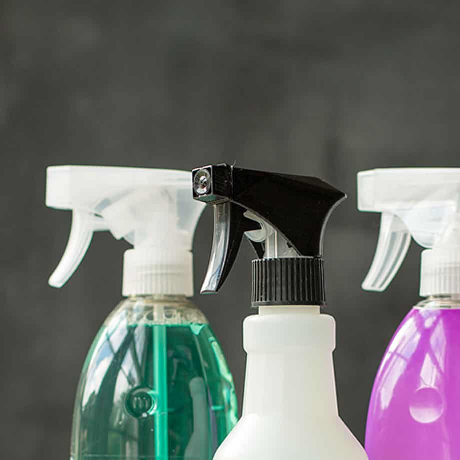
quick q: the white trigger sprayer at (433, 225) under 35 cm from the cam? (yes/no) no
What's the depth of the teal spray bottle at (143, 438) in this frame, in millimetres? 817
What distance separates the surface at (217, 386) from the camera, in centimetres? 83.7
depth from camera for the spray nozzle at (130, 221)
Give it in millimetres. 850
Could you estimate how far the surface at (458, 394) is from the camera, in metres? 0.788
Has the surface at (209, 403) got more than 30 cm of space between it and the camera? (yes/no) yes
